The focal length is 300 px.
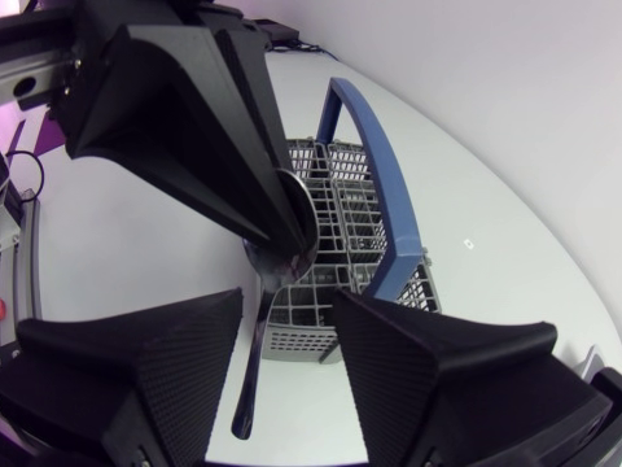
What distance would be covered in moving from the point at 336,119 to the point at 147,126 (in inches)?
9.90

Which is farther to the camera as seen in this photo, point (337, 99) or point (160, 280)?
point (160, 280)

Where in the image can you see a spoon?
[272,275]

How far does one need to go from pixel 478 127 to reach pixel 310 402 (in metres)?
0.66

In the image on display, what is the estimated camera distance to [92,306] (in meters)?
0.28

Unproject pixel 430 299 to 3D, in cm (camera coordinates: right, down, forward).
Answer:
(10.0, 5.5, 22.8)

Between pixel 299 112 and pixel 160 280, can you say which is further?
pixel 299 112

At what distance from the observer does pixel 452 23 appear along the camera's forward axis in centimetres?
49.8

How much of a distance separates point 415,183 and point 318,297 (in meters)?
0.37

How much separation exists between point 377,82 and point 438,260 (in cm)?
61.0

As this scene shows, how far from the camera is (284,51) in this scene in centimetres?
85.1

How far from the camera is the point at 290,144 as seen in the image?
32.4 cm

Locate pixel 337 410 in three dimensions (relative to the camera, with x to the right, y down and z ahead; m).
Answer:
(0.030, 0.185, 0.268)

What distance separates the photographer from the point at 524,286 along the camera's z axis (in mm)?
402

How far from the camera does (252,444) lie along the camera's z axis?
234 millimetres

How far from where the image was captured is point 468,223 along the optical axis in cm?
46.8

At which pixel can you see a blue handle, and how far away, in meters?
(371,143), 0.176 meters

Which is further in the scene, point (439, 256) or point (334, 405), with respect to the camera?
point (439, 256)

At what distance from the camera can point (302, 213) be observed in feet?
0.37
